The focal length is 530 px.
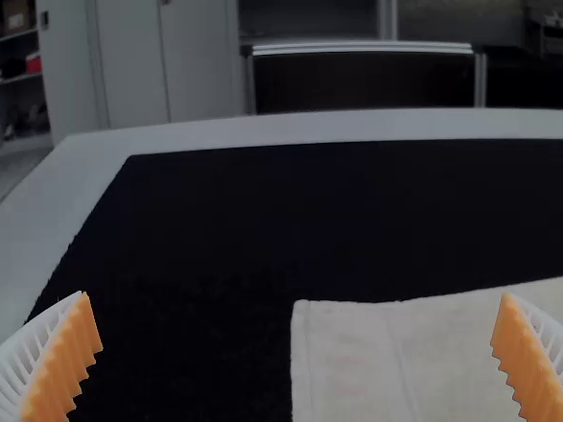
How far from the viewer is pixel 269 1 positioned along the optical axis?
3647 mm

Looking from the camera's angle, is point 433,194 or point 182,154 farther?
point 182,154

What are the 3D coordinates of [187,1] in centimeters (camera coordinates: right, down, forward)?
(-65.9, -144.6, 332.8)

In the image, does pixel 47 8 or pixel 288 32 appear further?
pixel 288 32

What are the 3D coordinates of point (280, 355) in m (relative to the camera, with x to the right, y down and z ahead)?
(-0.001, 0.114, 0.408)

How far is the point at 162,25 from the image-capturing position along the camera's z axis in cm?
340.2

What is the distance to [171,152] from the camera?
2.897 ft

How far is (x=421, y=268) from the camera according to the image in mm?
512

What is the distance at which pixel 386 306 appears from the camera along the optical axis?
45.7 cm

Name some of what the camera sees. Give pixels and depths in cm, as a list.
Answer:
- towel (351, 374): 38.1 cm

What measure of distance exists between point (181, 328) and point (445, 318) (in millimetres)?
230

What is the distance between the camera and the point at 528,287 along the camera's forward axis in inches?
18.23

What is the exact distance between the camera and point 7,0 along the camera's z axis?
11.158 feet

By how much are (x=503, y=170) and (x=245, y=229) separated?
1.352 ft

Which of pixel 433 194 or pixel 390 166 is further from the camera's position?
pixel 390 166

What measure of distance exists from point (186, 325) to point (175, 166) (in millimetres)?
419

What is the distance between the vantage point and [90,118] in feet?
11.829

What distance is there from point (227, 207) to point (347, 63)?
109.2cm
